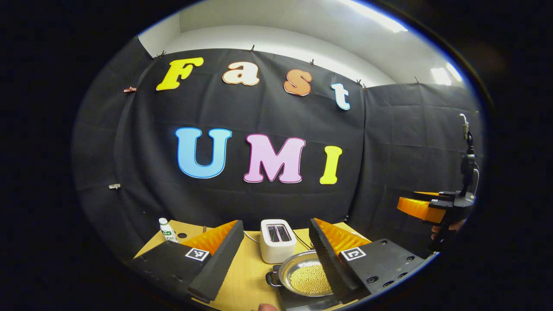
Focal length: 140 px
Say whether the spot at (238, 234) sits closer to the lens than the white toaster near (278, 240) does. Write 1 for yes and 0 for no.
1
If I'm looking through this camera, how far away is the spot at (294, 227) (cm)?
91.9cm
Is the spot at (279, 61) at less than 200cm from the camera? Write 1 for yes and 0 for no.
1
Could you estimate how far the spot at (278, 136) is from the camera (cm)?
82.6cm
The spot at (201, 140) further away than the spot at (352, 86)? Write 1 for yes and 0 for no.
0
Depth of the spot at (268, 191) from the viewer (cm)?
83.4cm
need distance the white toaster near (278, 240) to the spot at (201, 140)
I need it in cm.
68.5cm
